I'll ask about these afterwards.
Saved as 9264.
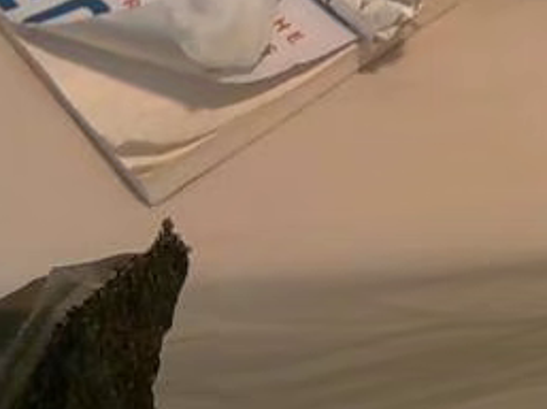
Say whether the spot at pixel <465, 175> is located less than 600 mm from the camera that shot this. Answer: Yes
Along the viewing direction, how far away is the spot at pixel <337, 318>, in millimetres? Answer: Roughly 405 mm
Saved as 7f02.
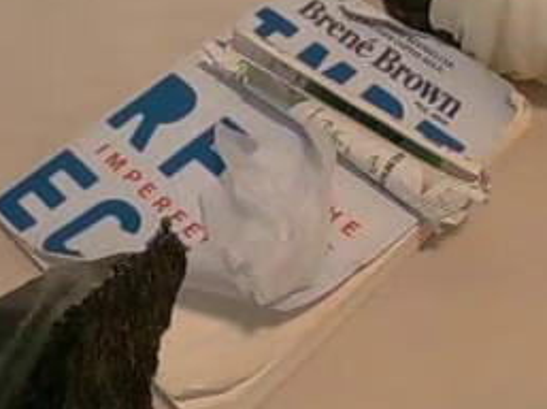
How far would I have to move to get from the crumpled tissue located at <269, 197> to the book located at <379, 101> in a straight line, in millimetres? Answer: Roughly 74 mm
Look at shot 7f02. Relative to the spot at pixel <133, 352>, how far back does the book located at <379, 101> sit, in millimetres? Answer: Roughly 301 mm
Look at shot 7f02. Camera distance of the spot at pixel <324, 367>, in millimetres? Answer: Roughly 356 mm
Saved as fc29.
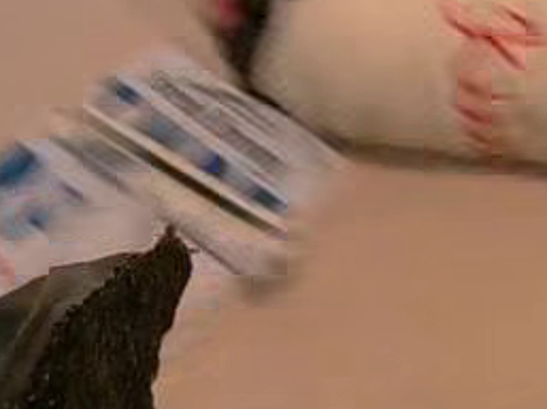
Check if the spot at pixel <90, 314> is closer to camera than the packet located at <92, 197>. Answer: Yes
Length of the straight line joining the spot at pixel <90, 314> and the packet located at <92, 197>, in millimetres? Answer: Roughly 355 mm
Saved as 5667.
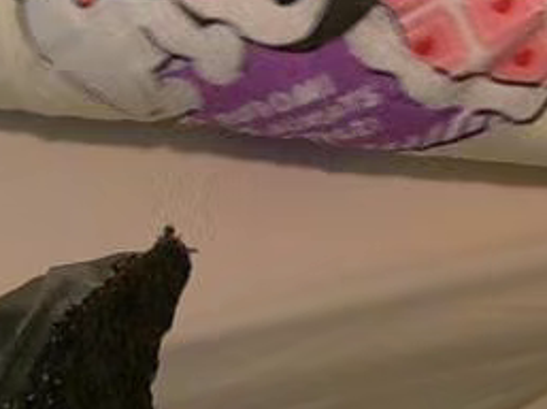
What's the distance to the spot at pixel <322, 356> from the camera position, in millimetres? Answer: Roughly 433 mm
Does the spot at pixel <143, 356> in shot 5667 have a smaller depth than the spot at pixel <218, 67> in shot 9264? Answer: Yes
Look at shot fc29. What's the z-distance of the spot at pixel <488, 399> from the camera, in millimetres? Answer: Roughly 379 mm
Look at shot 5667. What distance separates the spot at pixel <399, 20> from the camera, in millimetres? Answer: Roughly 374 mm
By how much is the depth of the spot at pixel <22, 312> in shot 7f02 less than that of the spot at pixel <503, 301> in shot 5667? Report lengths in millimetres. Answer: 350 mm
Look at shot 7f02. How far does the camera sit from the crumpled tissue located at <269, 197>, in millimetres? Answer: Roughly 368 mm
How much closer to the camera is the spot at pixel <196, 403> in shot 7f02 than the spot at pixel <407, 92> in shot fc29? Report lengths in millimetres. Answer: 59 mm
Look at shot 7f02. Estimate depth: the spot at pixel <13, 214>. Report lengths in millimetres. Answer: Roughly 382 mm
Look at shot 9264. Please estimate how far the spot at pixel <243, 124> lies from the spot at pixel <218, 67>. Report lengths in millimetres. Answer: Roughly 28 mm
